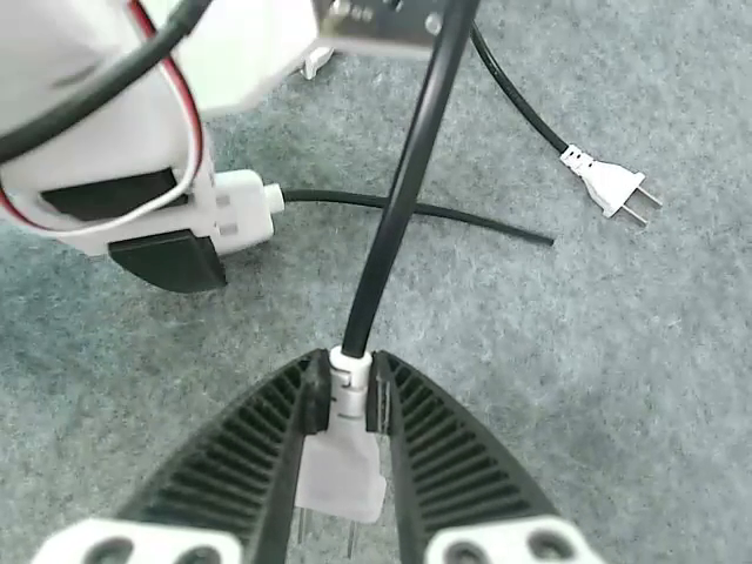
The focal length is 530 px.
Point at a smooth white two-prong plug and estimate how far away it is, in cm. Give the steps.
Position in the image: (612, 185)
Edge pixels: (600, 206), (617, 165)
Size in the image = √((617 - 600)² + (206 - 165)²) = 44 px
Physical size ≈ 2.1 cm
Distance = focal length · physical size / size in the image = 530 · 2.1 / 44 = 25.3 cm
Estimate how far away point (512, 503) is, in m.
0.084
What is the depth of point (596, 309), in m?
0.255
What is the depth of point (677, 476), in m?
0.244
